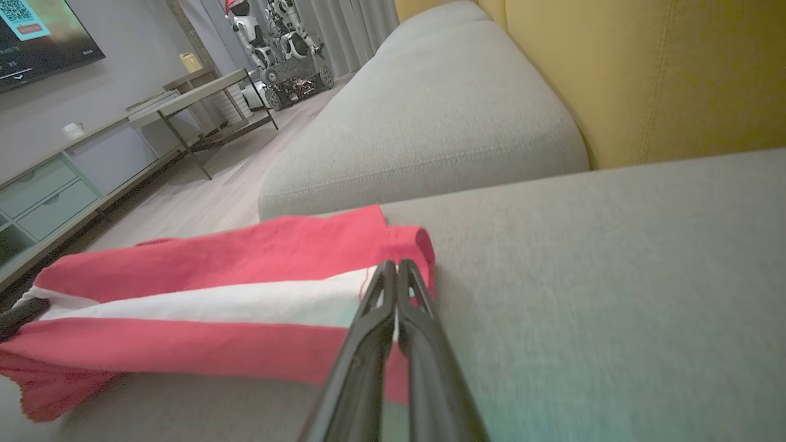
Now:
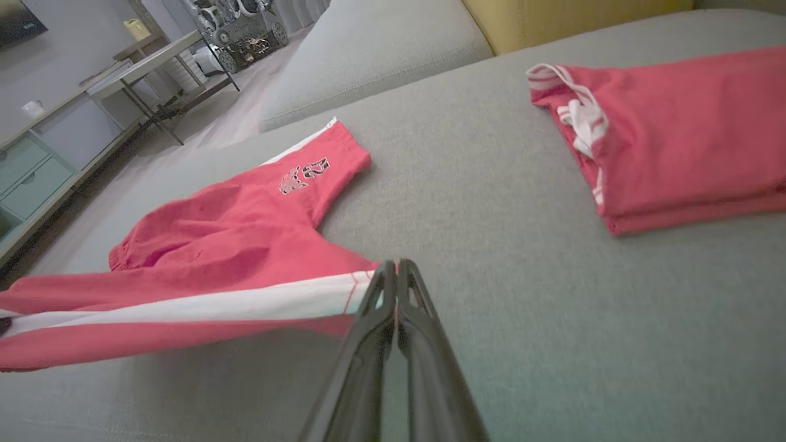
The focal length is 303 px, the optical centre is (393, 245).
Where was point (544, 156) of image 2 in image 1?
out of view
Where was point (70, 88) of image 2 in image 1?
[116, 112]
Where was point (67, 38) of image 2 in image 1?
[121, 65]
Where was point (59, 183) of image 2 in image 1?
[82, 206]
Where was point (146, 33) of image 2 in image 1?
[198, 66]
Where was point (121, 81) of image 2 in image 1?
[158, 112]
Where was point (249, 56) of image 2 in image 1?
[294, 96]
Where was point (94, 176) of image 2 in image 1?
[124, 199]
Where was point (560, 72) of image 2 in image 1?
out of view
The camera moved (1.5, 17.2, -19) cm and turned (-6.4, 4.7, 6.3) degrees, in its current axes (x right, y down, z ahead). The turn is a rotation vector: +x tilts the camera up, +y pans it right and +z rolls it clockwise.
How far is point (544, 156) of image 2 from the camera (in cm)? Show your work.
In image 1: out of view, so can't triangulate
Depth ≈ 25.0 cm
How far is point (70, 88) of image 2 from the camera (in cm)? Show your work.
In image 1: (116, 112)
Lens distortion: too large to triangulate
Depth ≈ 206.0 cm
